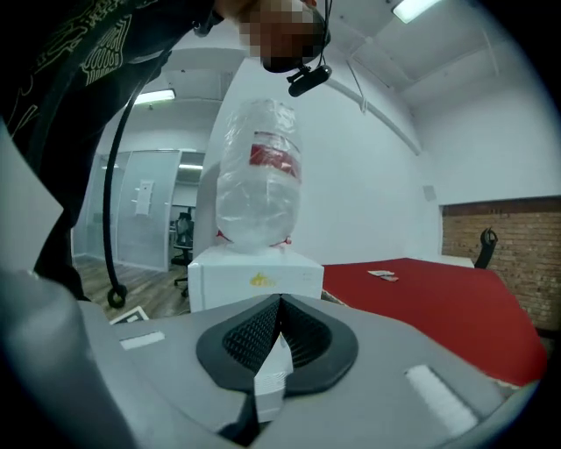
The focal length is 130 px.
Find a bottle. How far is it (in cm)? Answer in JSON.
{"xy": [258, 195], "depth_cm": 27.7}
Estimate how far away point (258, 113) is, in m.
0.281
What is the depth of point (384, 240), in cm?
78.9
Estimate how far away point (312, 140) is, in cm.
61.5
